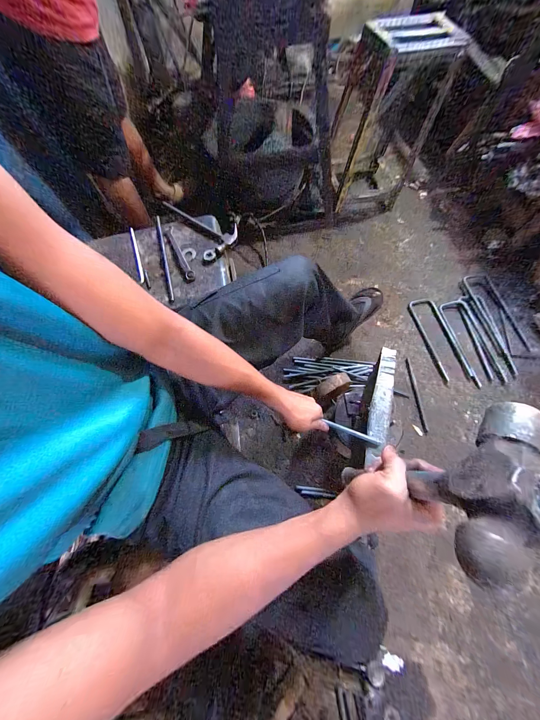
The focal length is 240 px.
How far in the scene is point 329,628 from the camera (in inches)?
26.74

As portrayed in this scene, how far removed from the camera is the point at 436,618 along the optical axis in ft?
2.20

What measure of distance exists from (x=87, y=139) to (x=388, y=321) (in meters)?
1.34

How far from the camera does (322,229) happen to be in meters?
1.22

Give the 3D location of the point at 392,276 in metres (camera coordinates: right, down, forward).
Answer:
(0.566, -0.386, 1.113)

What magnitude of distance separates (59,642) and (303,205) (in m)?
1.48

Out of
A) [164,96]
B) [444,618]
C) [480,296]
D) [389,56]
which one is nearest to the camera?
[444,618]

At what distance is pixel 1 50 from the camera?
0.65m

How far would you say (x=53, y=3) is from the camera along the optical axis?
56.9 centimetres

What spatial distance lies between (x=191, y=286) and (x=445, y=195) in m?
1.38

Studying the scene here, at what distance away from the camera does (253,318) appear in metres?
0.49

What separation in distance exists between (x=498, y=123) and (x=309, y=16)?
978 millimetres

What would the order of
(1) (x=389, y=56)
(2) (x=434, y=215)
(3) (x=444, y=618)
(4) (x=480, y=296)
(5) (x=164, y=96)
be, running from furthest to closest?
1. (5) (x=164, y=96)
2. (2) (x=434, y=215)
3. (4) (x=480, y=296)
4. (1) (x=389, y=56)
5. (3) (x=444, y=618)

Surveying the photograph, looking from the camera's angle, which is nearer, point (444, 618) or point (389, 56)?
point (444, 618)

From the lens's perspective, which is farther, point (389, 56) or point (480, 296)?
point (480, 296)

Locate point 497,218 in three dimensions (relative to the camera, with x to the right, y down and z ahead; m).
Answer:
(1.016, -0.631, 1.078)

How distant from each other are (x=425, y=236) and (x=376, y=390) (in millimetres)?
1074

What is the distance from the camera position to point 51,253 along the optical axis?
20.0 centimetres

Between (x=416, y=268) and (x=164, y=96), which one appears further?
(x=164, y=96)

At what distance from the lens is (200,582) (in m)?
0.25

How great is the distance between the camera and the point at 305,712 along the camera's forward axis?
0.60 meters

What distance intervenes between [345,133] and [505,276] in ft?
3.82

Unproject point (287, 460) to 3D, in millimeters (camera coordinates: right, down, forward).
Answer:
(61, 356, 855)
